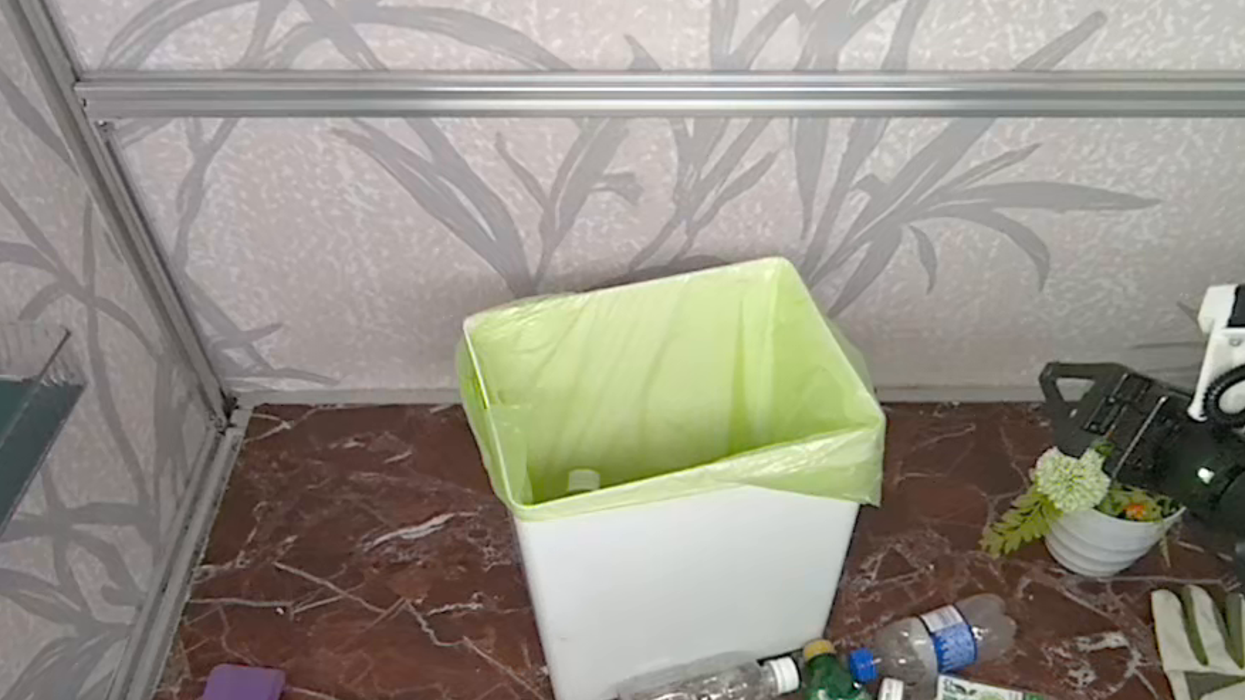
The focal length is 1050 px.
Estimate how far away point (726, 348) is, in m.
0.955
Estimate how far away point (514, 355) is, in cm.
89.2
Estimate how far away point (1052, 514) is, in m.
0.979
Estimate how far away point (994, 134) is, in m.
1.031
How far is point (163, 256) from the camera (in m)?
1.106
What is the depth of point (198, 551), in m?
1.116
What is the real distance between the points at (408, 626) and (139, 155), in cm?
53.5
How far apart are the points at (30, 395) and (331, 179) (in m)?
0.427
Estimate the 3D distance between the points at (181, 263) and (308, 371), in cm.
18.9
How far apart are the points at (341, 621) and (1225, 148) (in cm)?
100.4
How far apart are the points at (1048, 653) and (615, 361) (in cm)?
50.9
